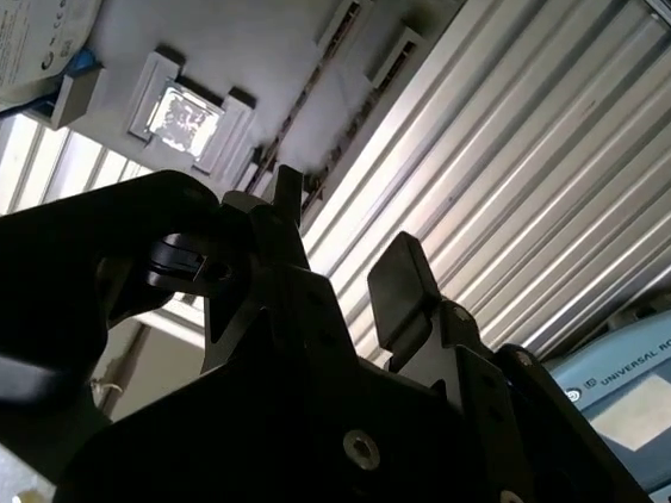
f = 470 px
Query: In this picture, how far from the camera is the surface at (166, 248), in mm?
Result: Around 95 mm
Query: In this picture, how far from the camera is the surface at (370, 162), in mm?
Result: Around 314 mm
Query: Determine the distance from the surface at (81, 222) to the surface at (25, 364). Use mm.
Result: Around 32 mm
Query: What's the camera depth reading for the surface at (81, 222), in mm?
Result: Around 84 mm
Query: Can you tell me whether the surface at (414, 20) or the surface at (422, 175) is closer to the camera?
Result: The surface at (414, 20)
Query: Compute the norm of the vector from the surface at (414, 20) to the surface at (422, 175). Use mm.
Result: Around 98 mm
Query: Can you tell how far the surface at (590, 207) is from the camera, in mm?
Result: Around 337 mm
